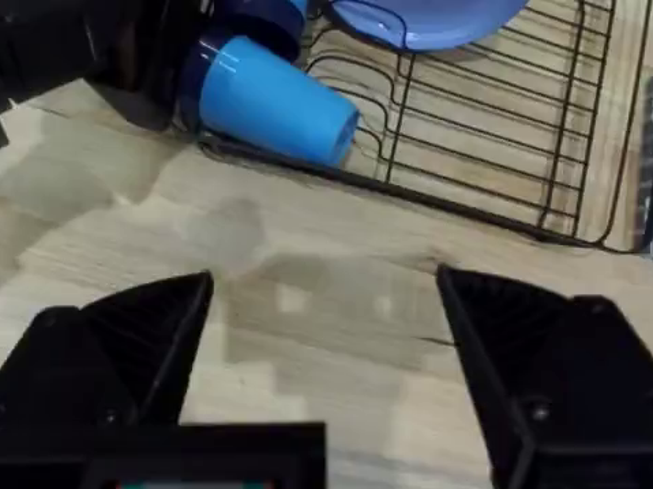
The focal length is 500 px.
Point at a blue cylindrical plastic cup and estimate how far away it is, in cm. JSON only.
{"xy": [247, 96], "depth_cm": 35.4}
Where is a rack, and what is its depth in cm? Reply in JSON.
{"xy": [480, 147], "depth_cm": 48.0}
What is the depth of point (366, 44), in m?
0.47
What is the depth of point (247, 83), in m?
0.35
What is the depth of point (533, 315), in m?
0.15
